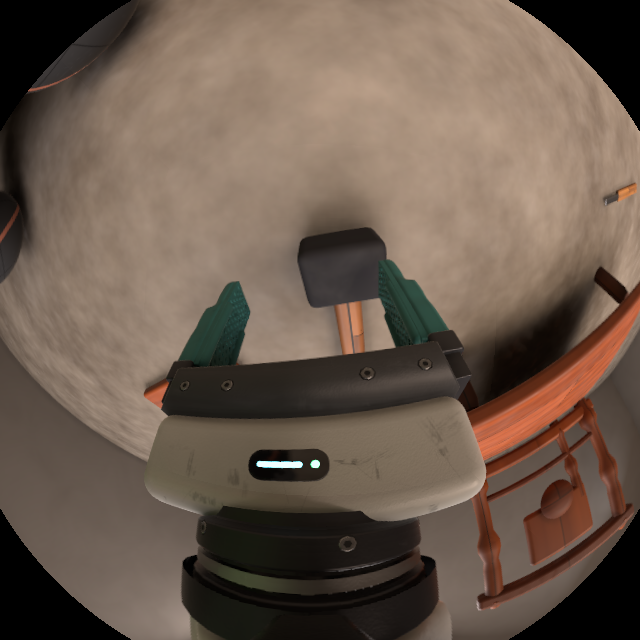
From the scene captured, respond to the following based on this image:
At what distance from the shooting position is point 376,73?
0.105 meters

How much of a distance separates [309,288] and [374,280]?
0.176 ft

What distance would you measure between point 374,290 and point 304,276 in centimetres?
5.9

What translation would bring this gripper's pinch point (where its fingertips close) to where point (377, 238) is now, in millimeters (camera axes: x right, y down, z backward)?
(52, -41, -12)

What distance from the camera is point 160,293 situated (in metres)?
0.243

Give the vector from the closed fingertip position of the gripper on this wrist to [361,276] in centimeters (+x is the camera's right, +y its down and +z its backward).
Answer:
(4.0, -1.2, -2.3)

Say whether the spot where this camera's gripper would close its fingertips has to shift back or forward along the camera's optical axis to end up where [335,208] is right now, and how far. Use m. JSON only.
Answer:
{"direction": "forward", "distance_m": 0.042}

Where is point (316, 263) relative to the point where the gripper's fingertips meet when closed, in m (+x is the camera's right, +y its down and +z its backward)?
(0.004, -0.020, -0.015)

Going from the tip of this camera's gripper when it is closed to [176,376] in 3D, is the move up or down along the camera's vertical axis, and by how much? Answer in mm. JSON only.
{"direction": "down", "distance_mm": 44}

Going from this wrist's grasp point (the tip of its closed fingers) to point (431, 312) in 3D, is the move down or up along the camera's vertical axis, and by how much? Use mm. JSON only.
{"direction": "down", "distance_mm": 19}

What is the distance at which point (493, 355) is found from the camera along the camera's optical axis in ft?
1.137

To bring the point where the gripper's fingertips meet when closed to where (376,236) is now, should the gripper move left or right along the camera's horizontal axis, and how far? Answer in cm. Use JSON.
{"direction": "right", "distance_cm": 5.2}

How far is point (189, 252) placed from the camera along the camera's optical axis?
0.699 ft

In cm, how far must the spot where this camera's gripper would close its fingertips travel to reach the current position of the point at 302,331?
14.4

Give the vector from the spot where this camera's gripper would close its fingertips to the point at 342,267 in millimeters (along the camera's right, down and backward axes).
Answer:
(24, -18, -18)

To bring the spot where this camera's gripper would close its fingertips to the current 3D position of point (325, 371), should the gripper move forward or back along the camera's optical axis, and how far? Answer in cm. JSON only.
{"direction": "back", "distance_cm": 8.7}

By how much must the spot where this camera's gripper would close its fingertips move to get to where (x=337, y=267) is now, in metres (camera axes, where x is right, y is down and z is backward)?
(0.020, -0.018, -0.017)

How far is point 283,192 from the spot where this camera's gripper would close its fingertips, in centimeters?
10.4

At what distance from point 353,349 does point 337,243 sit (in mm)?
146

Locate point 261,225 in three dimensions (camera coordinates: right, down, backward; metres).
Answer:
(-0.058, -0.093, -0.202)
